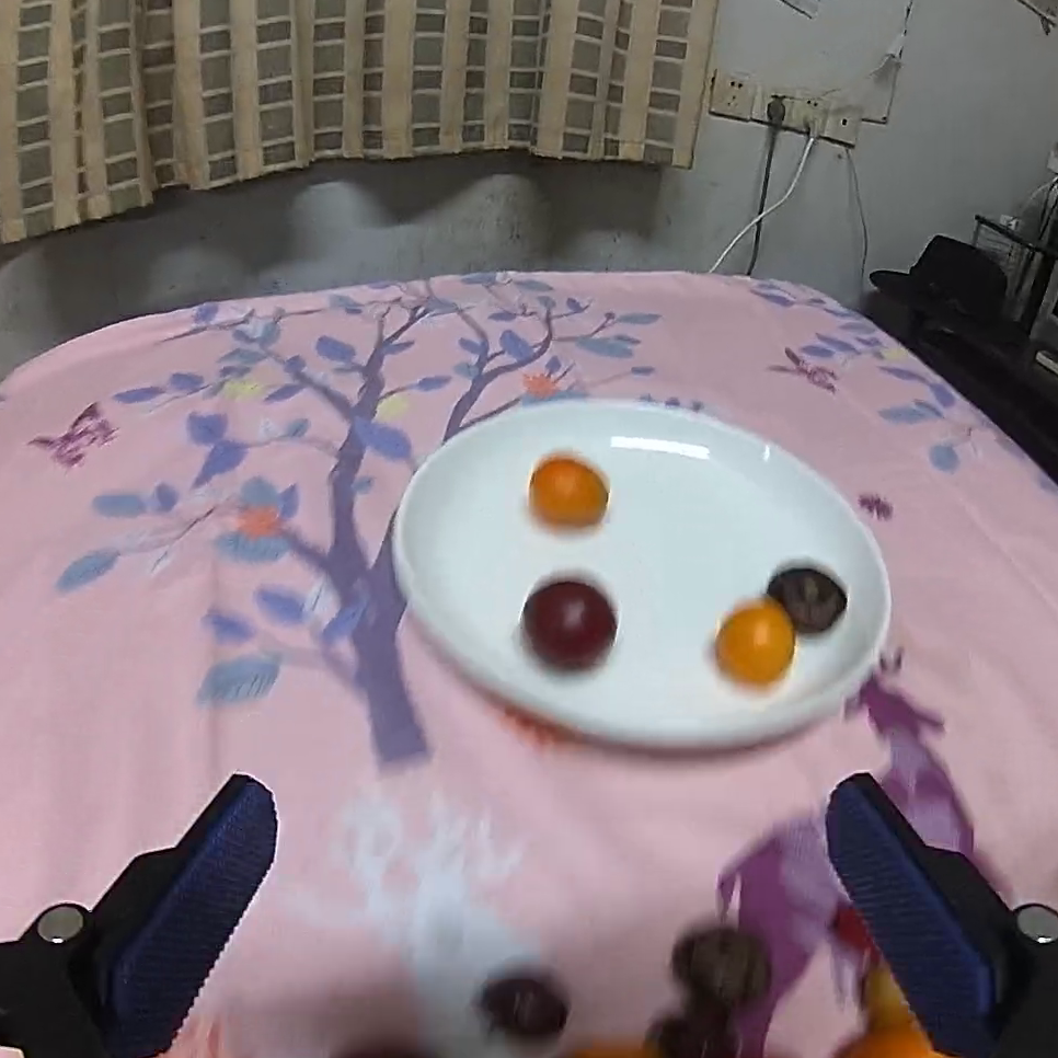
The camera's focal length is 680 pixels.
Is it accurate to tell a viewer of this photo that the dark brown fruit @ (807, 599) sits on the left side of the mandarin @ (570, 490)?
No.
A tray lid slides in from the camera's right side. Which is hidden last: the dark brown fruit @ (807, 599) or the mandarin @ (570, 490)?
The mandarin.
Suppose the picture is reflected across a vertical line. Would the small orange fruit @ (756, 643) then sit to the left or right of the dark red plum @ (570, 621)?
Left.
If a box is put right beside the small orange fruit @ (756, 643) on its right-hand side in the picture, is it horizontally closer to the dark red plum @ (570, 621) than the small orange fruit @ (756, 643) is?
No.
